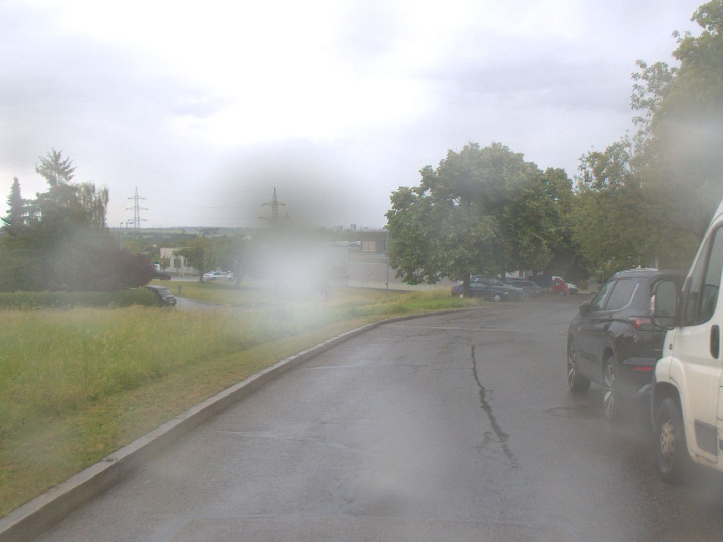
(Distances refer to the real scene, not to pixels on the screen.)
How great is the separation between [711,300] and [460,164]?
40989mm

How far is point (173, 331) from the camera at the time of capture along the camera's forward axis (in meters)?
16.3

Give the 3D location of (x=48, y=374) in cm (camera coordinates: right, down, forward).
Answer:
(-340, 107, 918)

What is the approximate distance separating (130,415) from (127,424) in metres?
0.38

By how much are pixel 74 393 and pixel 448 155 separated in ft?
131

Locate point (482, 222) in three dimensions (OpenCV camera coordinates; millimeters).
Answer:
(6936, -2649, 47437)

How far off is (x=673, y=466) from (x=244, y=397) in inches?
235

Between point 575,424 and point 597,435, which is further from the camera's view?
point 575,424

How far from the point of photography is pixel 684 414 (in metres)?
6.41

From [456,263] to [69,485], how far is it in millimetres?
40741

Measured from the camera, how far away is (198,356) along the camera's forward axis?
536 inches

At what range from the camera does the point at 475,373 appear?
14.2 m

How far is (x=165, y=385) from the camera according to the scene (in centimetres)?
1090

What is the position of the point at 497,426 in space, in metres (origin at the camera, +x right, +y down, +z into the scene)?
(1.49, 1.63, 9.06)

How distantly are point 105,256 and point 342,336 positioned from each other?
6360 cm

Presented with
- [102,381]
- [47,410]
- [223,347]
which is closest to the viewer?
[47,410]

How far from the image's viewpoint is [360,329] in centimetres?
2347

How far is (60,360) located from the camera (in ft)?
34.7

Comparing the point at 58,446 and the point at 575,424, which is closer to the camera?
the point at 58,446

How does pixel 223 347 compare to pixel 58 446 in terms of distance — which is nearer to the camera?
pixel 58 446

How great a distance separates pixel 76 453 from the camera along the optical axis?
22.9ft

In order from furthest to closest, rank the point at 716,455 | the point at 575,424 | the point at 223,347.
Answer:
1. the point at 223,347
2. the point at 575,424
3. the point at 716,455

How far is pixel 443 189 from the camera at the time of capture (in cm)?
4690
